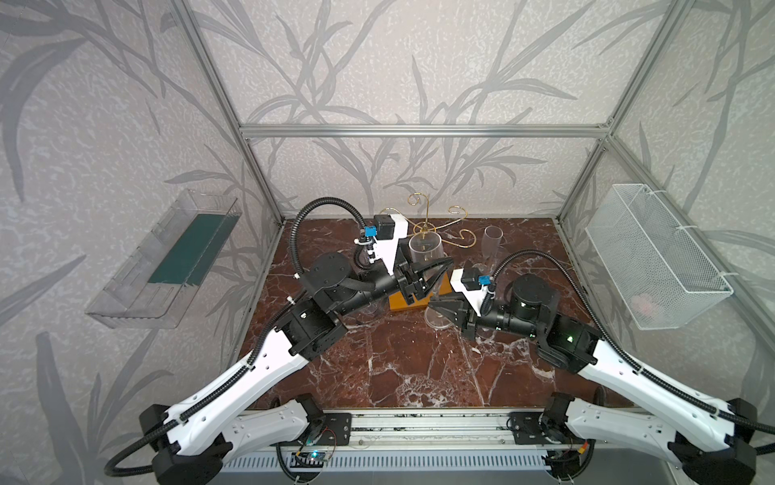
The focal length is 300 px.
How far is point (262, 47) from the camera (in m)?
0.801
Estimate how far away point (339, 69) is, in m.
0.850
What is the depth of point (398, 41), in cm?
79.7
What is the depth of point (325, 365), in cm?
85.8
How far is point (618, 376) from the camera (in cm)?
45.1
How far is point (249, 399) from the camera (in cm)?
42.6
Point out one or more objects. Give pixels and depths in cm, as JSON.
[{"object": "aluminium frame crossbar", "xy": [570, 130], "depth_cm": 95.5}]
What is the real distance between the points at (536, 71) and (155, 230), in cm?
106.2
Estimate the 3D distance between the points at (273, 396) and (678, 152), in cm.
123.8
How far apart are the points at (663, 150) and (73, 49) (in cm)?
130.1
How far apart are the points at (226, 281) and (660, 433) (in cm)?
110.2
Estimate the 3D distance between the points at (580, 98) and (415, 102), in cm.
51.1
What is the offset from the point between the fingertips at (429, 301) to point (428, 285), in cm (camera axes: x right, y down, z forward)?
-1.1, -4.9, -11.2
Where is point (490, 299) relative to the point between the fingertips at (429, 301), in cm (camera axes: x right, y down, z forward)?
9.7, -2.2, -9.3
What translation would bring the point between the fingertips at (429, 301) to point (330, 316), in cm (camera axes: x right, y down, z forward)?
-16.2, -0.8, -15.4
